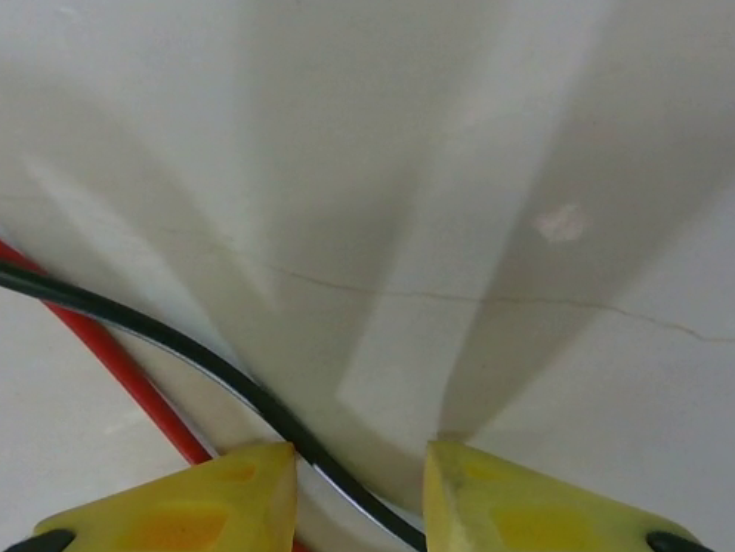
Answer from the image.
Question: Could you work out the distance between the surface at (499, 502) and the surface at (158, 505) (cm)? Use a full sentence.
Answer: Taking depth into account, the surface at (499, 502) and the surface at (158, 505) are 4.2 cm apart.

Question: So how far away from us is the surface at (225, 204) in this picture (cm)? Use a full sentence.
Answer: The distance from the camera to the surface at (225, 204) is 7.8 cm.

Question: What's the distance to the surface at (598, 175) from the camera position (cm)? Use a full sentence.
Answer: From the lens, the surface at (598, 175) is about 7.9 cm away.

Question: I want to know how far the surface at (654, 307) is from the camera. Measure in cm. Use a full sentence.
Answer: The distance from the camera to the surface at (654, 307) comes out to 8.7 cm.

